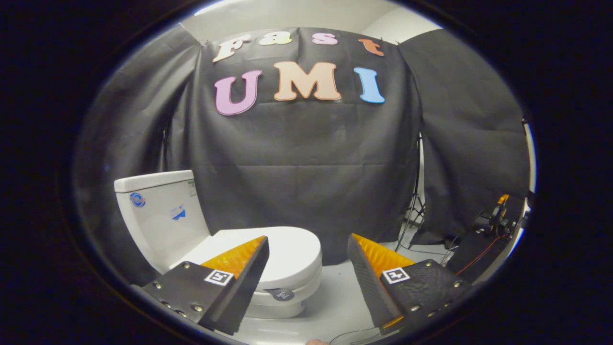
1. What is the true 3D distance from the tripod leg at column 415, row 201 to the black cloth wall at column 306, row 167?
~80.1 cm
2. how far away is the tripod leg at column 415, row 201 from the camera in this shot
~91.0 cm
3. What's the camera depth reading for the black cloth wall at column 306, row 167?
~79.7 cm
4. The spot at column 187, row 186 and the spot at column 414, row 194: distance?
~124.0 cm
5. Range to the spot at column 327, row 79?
~73.5 cm
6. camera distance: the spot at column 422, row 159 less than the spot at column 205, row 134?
no
